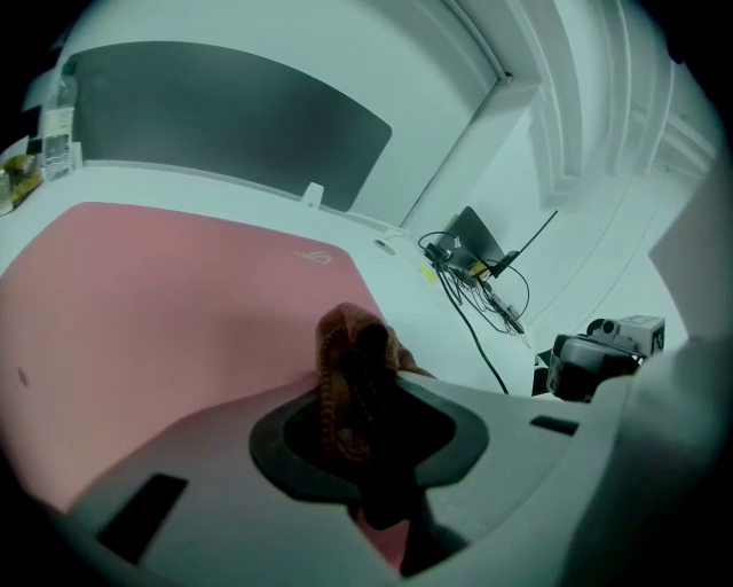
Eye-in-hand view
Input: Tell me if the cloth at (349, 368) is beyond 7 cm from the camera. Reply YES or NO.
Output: YES
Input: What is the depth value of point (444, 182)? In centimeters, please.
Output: Point (444, 182) sits about 68.8 cm away.
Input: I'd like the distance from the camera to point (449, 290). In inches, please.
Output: Estimated at 17.8 in.
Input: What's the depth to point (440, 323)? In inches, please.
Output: 11.3 in or so.
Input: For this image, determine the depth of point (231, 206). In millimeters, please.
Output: I'd say 215 mm.
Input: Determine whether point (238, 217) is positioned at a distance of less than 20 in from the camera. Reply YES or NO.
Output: YES
